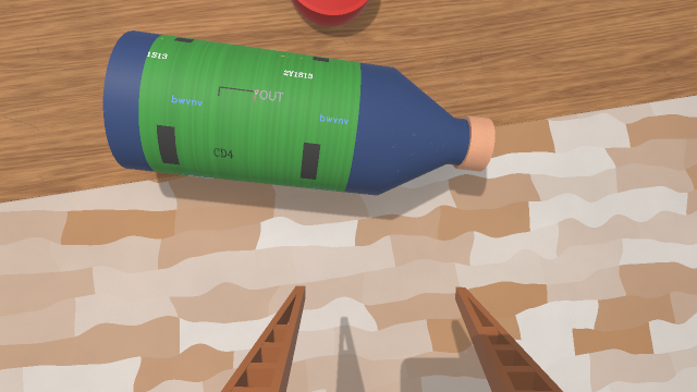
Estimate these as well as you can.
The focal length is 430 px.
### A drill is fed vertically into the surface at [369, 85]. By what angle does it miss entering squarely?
~24°

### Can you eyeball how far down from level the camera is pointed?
~81°

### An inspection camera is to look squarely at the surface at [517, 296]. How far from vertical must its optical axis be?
~0°

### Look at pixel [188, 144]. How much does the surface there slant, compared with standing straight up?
~48°

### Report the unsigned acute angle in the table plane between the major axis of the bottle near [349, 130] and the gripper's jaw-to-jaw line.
~5°

